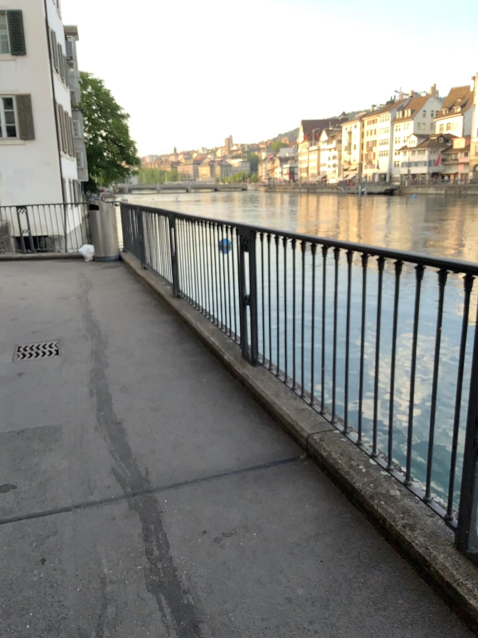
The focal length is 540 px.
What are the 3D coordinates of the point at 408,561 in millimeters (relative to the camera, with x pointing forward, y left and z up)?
(2035, -639, -924)

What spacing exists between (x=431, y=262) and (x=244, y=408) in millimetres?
1885

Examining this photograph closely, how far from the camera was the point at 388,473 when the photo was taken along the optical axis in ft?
7.66

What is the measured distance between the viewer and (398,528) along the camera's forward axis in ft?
6.74

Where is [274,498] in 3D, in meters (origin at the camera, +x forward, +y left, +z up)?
(2.46, -0.16, -0.83)

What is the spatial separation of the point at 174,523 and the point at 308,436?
2.78ft

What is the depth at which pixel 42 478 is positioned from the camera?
2689 millimetres

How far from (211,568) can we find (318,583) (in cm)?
40

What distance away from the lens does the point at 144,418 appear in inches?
131

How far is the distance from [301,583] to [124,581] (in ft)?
2.14

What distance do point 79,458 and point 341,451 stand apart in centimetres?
138

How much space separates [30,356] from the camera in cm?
472

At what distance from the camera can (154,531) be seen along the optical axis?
7.42ft

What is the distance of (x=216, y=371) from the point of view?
13.7 ft

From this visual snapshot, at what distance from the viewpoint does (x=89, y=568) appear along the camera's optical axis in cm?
205

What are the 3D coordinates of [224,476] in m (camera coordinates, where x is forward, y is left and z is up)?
(2.66, 0.08, -0.79)

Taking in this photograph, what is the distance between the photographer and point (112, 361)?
177 inches
